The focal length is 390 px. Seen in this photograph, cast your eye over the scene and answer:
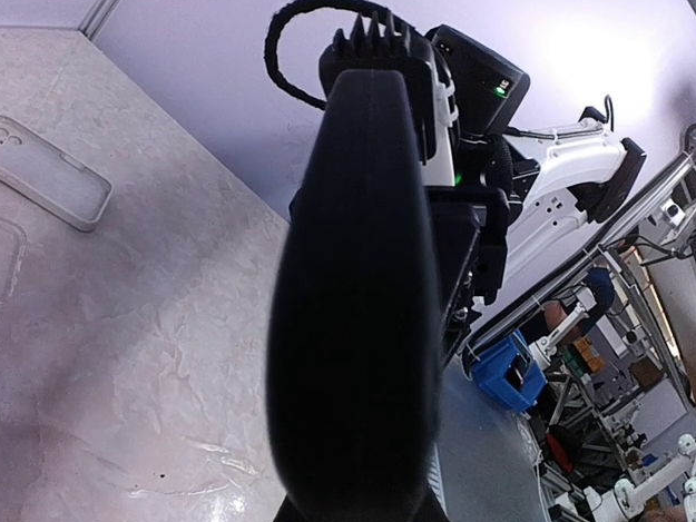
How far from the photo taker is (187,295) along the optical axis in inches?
13.50

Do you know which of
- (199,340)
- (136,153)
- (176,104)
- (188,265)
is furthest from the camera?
(176,104)

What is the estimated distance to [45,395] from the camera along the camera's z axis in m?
0.177

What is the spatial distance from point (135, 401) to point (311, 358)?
0.246 meters

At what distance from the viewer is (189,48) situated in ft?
1.899

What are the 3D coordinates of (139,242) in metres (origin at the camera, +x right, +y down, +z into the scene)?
(-0.196, -0.018, 0.335)

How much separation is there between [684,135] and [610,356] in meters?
3.535

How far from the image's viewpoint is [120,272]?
293 millimetres

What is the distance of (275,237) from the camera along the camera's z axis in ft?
1.848

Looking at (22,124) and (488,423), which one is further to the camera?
(488,423)

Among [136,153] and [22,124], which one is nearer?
[22,124]

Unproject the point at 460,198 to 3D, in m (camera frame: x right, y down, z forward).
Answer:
(0.050, -0.028, 0.168)

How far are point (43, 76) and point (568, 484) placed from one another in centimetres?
124.0

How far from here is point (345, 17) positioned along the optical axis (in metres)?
0.552

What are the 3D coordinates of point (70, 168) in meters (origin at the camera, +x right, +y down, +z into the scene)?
(-0.264, -0.088, 0.304)

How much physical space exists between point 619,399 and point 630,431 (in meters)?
0.372

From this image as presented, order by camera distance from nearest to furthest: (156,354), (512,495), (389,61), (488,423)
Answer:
(389,61) < (156,354) < (512,495) < (488,423)

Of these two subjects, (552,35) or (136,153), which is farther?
(552,35)

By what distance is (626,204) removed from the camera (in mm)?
669

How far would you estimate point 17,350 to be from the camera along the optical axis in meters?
0.178

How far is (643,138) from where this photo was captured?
1.985 ft

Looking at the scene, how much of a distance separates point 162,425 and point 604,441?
367.0 cm

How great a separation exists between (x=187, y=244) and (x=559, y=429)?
3.487 meters
